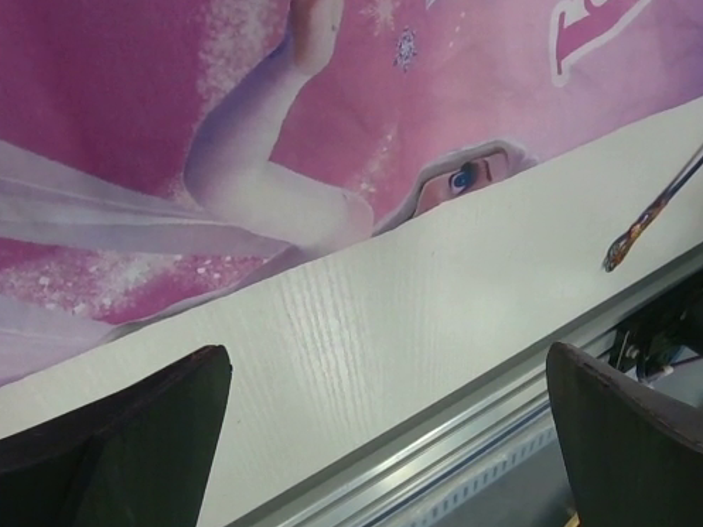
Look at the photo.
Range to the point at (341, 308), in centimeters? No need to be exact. around 27 cm
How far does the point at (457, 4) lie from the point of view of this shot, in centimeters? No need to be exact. around 21 cm
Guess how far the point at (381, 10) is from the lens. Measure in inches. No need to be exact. around 8 in
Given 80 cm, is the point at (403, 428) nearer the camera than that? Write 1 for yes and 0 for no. 1
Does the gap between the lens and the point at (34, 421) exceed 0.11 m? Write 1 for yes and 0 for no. 1
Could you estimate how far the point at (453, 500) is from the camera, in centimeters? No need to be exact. around 46 cm
